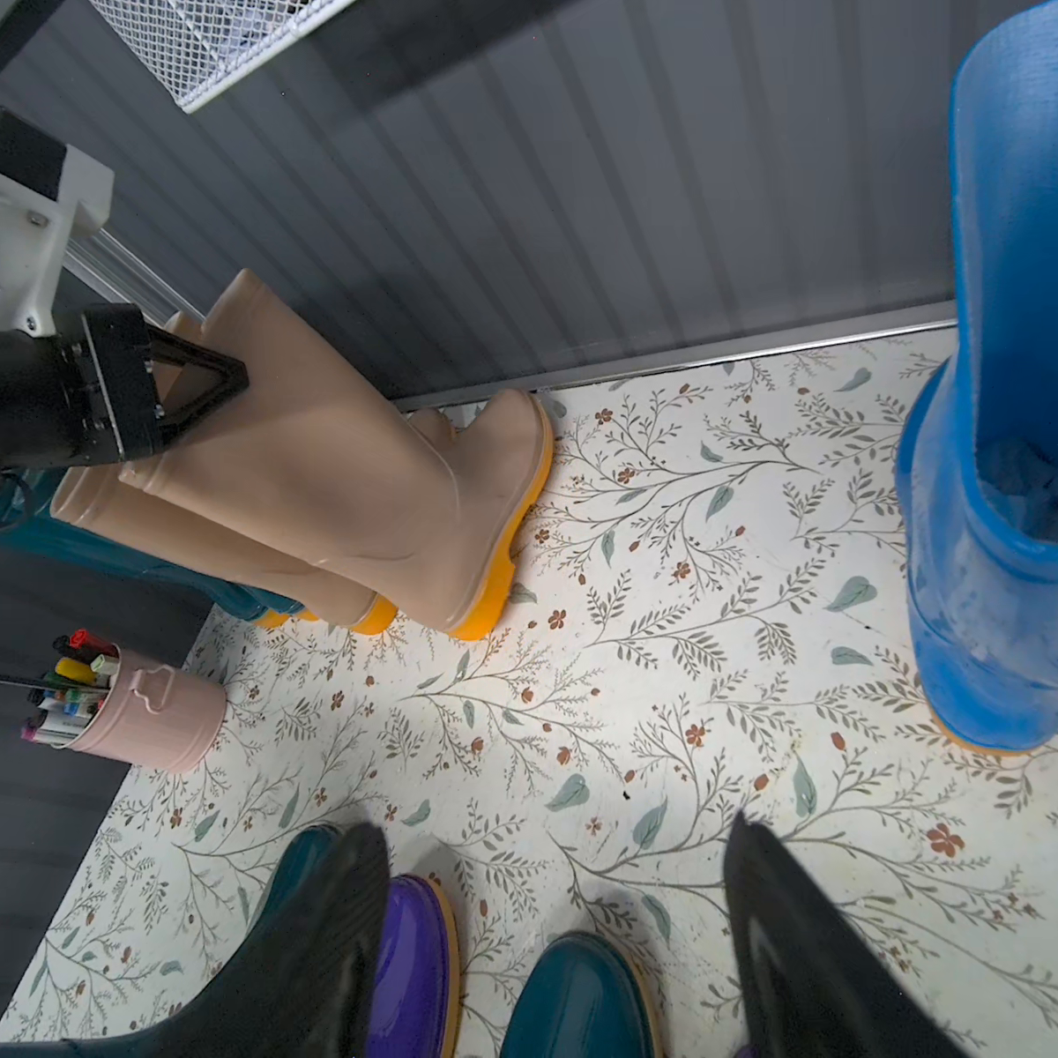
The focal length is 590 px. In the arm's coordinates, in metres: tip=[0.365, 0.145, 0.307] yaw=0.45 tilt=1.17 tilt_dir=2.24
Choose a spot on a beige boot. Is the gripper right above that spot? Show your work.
Beige boot: at (304, 465)
Going straight down, the gripper lands at: (828, 962)
Error right in the picture ≈ -0.236 m
Error up in the picture ≈ 0.246 m
Picture right, in the arm's axes = (cos(yaw), sin(yaw)) = (cos(0.45), sin(0.45)) = (0.900, 0.435)
Picture up, in the arm's axes = (-sin(yaw), cos(yaw)) = (-0.435, 0.900)
Move = error right × picture right + error up × picture up = -0.236 × (0.900, 0.435) + 0.246 × (-0.435, 0.900) = (-0.319, 0.119) m
Goal = tip + move = (0.365, 0.145) + (-0.319, 0.119) = (0.046, 0.264) m
Distance to move = √((-0.319)² + 0.119²) = 0.340 m
Lined up (within 0.02 m)? 0.340 ≥ 0.02, so no
